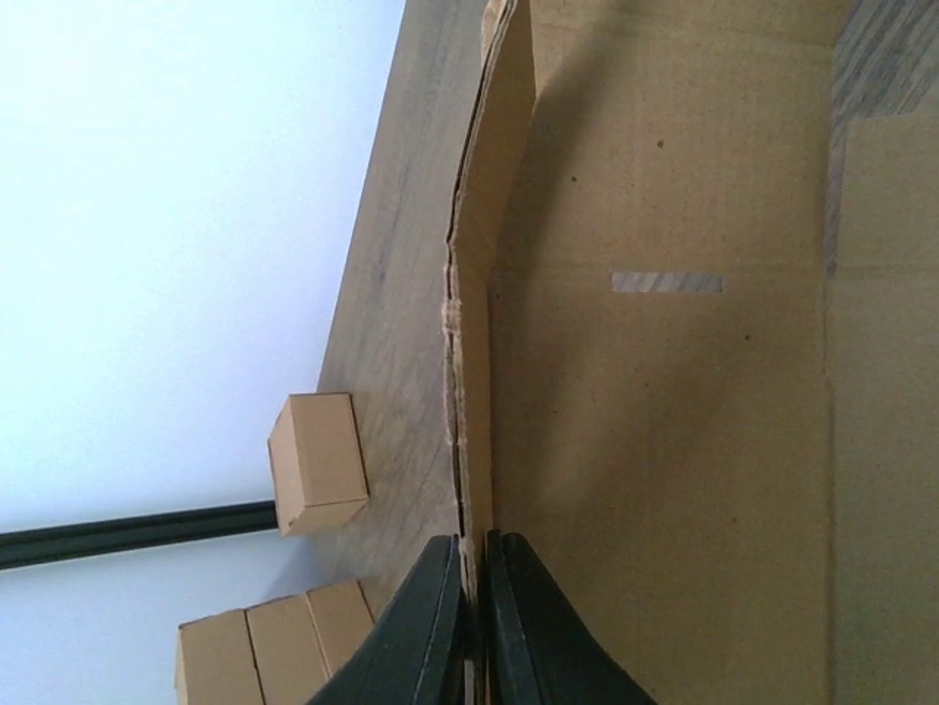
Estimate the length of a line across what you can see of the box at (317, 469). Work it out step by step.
Real size ~ 13.2 cm
Opposite edges: (307, 395), (325, 527)
Size in the image = sqrt((325 - 307)**2 + (527 - 395)**2) = 133 px
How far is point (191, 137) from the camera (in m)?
0.494
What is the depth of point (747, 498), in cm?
13.6
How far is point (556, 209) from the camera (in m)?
0.120
